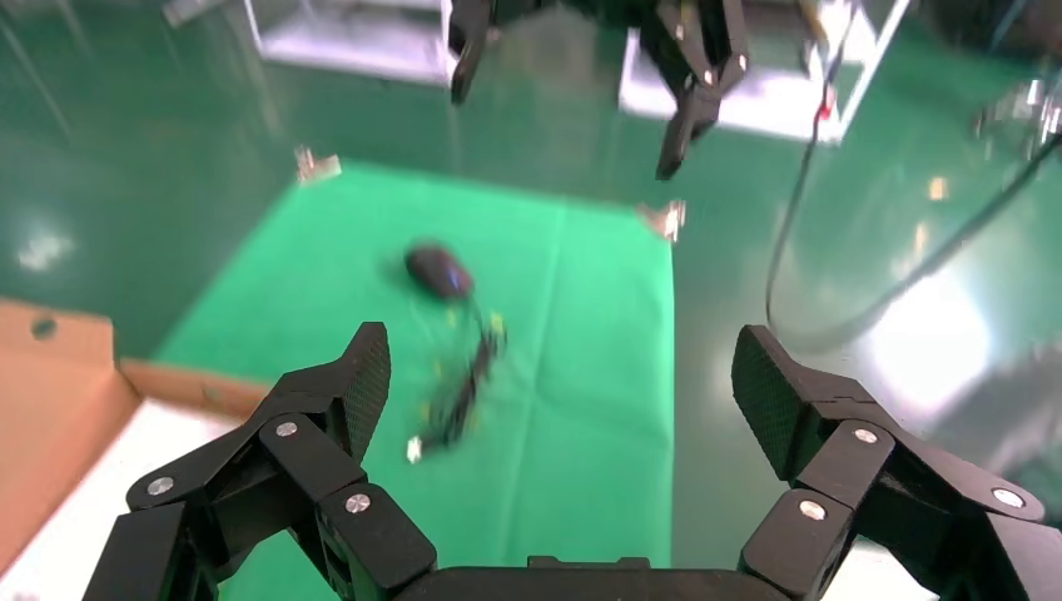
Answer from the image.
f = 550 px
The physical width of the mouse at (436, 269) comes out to 53 mm.
